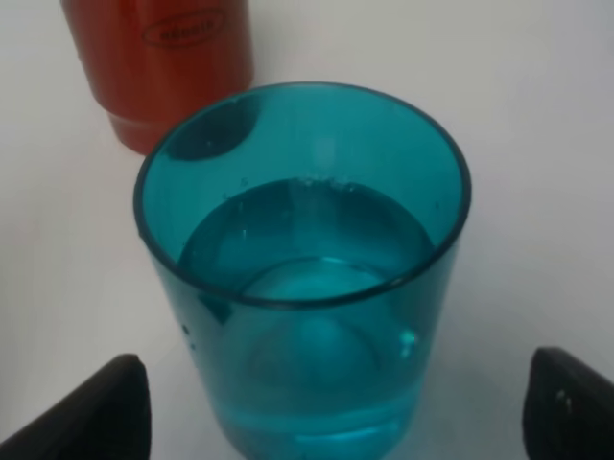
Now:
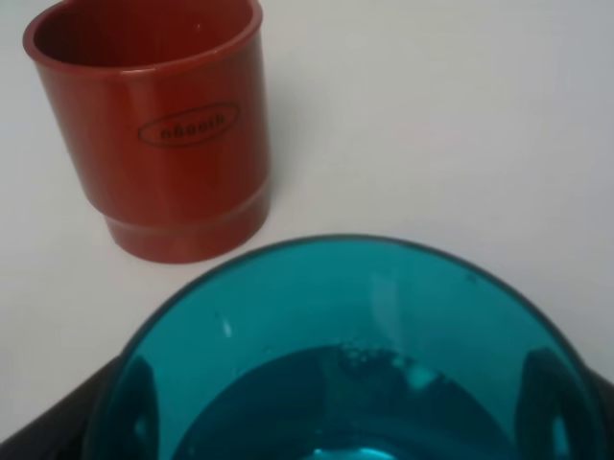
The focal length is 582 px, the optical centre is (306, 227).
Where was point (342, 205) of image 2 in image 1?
hidden
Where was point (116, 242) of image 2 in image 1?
[119, 140]
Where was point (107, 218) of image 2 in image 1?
[112, 117]
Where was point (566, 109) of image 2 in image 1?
[513, 32]
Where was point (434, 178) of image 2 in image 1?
[394, 89]
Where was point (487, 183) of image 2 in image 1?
[440, 93]
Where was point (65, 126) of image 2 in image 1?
[78, 29]
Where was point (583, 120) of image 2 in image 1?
[527, 41]
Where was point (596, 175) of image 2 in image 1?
[532, 86]
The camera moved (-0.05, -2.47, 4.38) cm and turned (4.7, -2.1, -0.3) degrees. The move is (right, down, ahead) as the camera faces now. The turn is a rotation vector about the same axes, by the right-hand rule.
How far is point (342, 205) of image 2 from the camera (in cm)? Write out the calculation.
Match in image 1: hidden, so can't triangulate
Depth by eye ≈ 25.6 cm
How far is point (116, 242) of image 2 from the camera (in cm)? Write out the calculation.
Match in image 1: (119, 140)
Lens distortion: small
Corrected for the turn = (119, 140) rotated by (-4.7, 2.1, 0.3) degrees = (144, 188)
Disparity in y = 188 - 242 = -54 px
Pixels from centre = 188 - 227 = -39 px
Depth = (focal length × move down - pixels from centre × move ahead) / disparity = (582 × (-2.47) - (-39) × 4.38) / (-54) = (-1437.54 - (-170.82)) / (-54) = -1266.72 / (-54) = 23.5 cm
